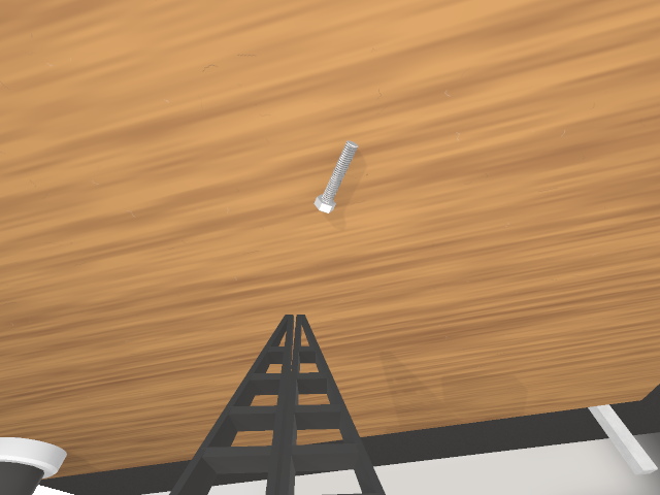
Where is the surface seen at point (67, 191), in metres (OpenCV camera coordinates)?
(-0.131, -0.028, 0.142)

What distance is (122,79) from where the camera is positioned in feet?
0.37

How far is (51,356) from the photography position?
0.23 meters

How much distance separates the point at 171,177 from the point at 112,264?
0.08 meters

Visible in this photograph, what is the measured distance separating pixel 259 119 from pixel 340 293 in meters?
0.12

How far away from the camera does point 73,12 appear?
0.10m

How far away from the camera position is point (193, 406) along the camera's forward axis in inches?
11.75

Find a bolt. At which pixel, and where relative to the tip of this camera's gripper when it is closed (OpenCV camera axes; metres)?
(335, 178), offset (0.016, -0.061, 0.025)

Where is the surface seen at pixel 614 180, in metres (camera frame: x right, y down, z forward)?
(0.152, -0.036, 0.152)

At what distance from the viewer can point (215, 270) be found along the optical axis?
0.18 meters

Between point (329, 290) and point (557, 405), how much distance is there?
1.141 feet

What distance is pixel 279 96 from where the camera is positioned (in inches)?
4.71

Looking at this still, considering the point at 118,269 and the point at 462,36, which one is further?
the point at 118,269

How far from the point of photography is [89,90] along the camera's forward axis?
11.5cm

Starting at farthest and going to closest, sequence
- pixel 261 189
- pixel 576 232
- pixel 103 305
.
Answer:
pixel 103 305
pixel 576 232
pixel 261 189

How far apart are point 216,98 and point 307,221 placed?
72 millimetres

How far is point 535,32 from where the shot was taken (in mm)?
110

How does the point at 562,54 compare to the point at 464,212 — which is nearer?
the point at 562,54
